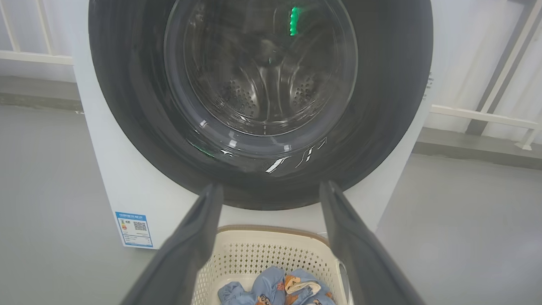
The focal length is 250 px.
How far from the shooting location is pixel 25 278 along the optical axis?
0.53 m

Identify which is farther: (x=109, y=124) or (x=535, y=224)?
(x=535, y=224)

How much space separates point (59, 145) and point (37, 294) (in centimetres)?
71.3

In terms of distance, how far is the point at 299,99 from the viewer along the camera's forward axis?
18.18 inches

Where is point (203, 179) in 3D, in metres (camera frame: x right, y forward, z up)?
(-0.123, 0.453, -0.051)

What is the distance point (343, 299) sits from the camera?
437 mm

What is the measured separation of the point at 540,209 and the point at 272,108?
52.13 inches

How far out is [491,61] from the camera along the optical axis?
126.4 cm

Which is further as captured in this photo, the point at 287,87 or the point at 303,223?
the point at 303,223

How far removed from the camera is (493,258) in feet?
2.35

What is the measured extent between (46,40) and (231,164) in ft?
4.71

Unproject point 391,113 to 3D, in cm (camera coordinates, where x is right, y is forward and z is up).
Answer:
(18.6, 37.6, 6.0)

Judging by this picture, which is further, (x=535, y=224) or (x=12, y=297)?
(x=535, y=224)

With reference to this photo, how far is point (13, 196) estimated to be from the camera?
2.429 feet

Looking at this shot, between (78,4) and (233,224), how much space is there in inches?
18.34

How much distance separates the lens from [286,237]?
0.55 meters

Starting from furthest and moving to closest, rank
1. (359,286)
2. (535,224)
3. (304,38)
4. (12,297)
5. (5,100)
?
(5,100) > (535,224) > (12,297) > (304,38) > (359,286)

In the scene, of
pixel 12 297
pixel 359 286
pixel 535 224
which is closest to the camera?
pixel 359 286

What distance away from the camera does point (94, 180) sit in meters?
0.84

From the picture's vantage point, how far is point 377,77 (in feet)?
1.19

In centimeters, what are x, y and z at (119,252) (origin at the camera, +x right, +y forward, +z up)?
(-38.1, 61.3, -25.2)

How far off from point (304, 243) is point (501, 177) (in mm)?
1282

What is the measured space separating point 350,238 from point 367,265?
10 millimetres
